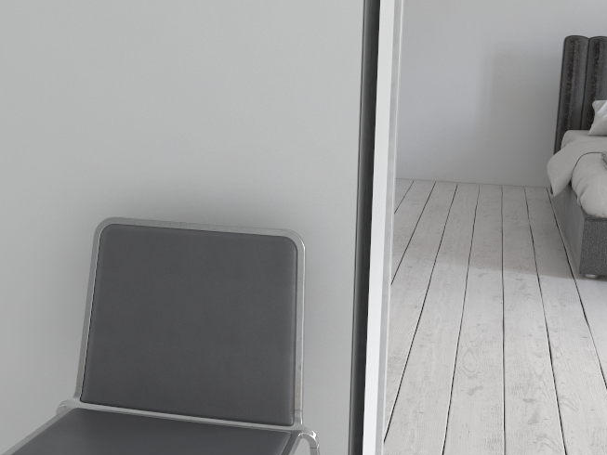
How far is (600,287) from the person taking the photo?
12.7 feet

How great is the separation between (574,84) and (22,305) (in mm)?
4740

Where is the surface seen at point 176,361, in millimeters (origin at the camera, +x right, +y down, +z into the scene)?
(-241, 255, 1577)

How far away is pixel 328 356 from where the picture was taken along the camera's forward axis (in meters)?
1.70

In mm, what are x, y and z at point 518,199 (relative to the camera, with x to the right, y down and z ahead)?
(1552, -205, 5894)

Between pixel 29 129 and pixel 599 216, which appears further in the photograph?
pixel 599 216

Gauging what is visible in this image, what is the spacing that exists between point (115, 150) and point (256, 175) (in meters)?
0.30

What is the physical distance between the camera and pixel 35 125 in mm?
1728

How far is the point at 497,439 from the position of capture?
2403 millimetres

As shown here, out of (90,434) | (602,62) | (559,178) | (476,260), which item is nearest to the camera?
(90,434)

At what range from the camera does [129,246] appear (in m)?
1.60

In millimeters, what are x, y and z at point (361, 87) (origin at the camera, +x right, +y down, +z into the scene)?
(110, -267, 1570)

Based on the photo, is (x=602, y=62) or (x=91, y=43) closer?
(x=91, y=43)

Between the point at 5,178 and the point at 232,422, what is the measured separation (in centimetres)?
72

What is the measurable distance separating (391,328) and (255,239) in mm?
1842

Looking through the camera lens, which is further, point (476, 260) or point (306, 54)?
point (476, 260)

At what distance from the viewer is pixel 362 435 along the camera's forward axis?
1.92 m

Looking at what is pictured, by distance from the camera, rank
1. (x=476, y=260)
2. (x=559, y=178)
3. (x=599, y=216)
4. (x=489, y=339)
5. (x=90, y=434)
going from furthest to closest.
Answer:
(x=559, y=178)
(x=476, y=260)
(x=599, y=216)
(x=489, y=339)
(x=90, y=434)

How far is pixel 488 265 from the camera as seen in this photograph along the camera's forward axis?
4213 mm

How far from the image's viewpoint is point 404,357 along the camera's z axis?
9.84ft

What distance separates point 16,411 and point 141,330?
513 millimetres

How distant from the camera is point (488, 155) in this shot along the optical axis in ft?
21.1

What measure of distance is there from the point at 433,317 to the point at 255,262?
6.60 ft
